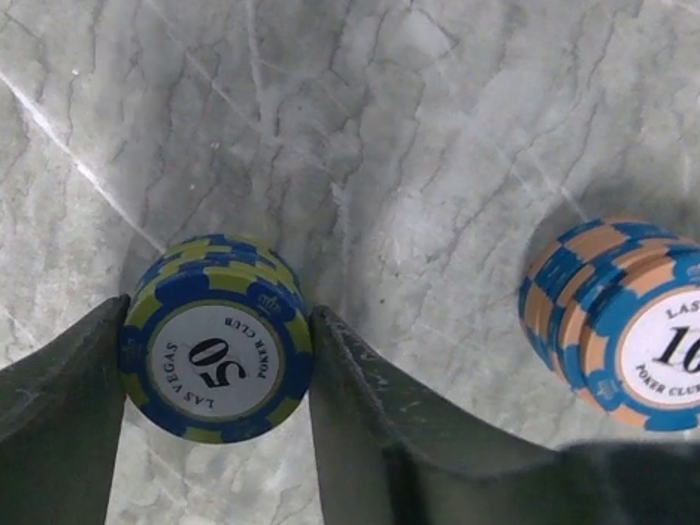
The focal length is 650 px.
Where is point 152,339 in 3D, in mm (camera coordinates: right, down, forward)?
(-39, 15, 123)

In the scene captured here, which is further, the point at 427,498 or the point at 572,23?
the point at 572,23

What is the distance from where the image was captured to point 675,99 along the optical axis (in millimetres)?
147

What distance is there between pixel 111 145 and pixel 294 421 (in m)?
0.081

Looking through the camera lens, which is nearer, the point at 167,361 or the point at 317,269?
the point at 167,361

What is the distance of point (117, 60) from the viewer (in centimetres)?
12.6

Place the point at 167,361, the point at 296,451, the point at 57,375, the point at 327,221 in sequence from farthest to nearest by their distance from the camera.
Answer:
the point at 296,451 > the point at 327,221 > the point at 167,361 > the point at 57,375

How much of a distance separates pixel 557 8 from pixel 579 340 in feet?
0.223

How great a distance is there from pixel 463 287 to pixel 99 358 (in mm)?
84

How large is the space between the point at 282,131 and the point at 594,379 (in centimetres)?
8.2

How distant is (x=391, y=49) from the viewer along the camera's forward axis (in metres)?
0.134

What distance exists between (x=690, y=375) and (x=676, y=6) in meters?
0.075

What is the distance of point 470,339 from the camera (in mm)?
162

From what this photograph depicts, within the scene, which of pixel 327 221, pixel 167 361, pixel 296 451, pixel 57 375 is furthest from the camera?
pixel 296 451

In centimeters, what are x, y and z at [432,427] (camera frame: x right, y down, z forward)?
(1.0, 2.0, 8.3)

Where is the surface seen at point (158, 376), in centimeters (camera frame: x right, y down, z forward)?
(-3.9, 2.3, 12.6)

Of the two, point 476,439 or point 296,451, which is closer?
point 476,439

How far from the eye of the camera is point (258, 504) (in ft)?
0.563

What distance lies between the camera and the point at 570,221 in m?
0.154

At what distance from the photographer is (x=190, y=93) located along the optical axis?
0.131 meters

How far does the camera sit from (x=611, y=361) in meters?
0.141

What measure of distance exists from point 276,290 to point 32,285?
62mm

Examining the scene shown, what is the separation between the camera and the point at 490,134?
14.4cm
